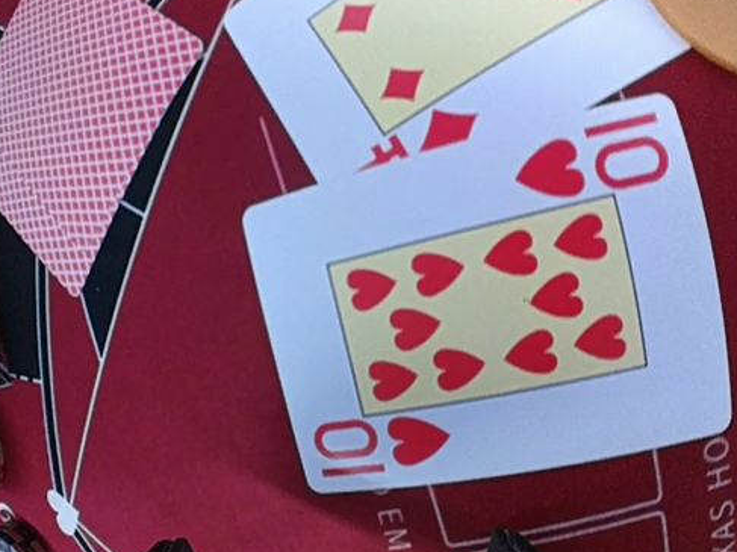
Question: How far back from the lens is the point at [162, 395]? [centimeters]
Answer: 11.7 centimeters

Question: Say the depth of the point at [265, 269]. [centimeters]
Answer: 10.5 centimeters

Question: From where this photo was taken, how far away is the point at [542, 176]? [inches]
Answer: 3.4 inches

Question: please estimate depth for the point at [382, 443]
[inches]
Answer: 3.9 inches

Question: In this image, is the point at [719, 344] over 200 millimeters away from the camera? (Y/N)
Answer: N

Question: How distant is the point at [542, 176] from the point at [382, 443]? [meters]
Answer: 0.060 meters

